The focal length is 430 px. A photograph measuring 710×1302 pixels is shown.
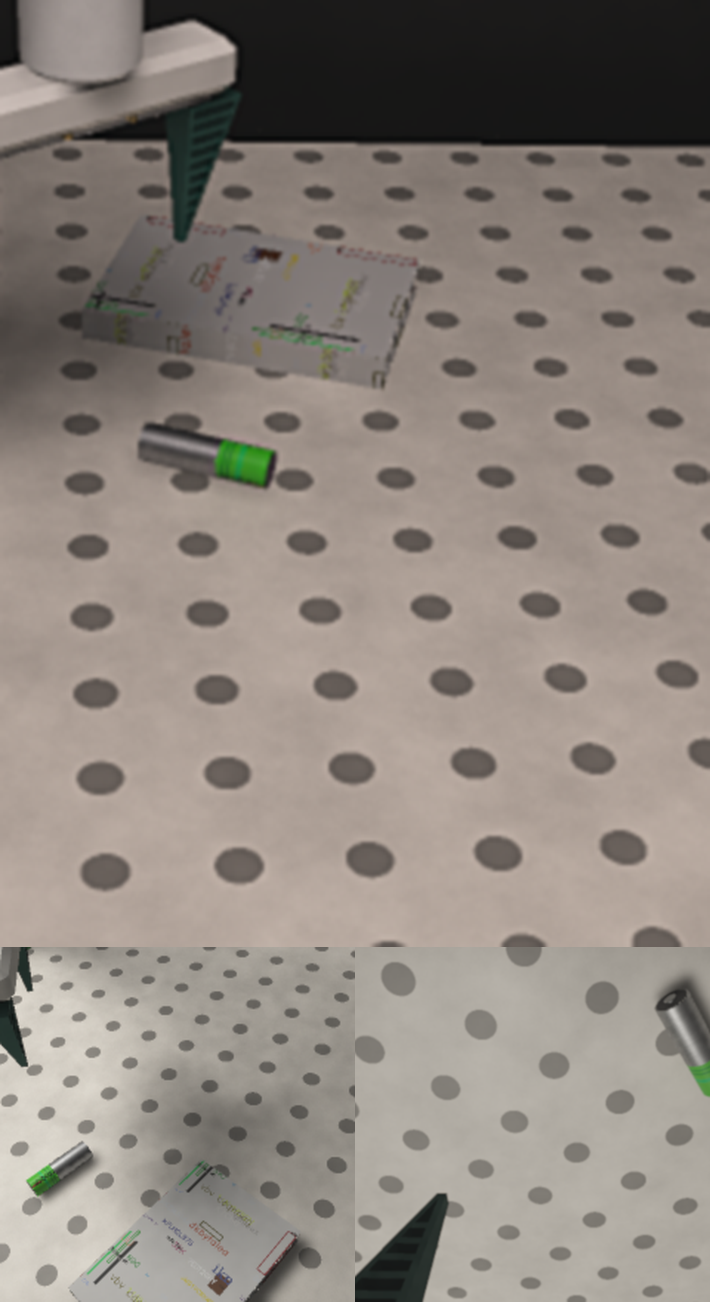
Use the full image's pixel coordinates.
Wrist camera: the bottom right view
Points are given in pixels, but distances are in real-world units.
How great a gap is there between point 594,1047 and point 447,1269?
0.27 metres

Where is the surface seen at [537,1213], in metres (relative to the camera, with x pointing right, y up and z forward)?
(0.005, -0.075, 0.367)

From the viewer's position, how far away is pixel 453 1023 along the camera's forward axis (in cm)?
26.8

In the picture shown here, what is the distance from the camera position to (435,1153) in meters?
0.33

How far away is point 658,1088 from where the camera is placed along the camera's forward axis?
0.29 m

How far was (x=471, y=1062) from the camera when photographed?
284 millimetres

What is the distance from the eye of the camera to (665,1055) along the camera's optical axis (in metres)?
0.27

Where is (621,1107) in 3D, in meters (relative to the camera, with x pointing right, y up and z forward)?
(0.063, 0.012, 0.299)

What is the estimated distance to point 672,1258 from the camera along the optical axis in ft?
1.29

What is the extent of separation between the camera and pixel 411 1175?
1.137ft

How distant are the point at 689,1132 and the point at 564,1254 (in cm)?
16.8

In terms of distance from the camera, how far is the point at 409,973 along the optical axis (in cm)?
25.1
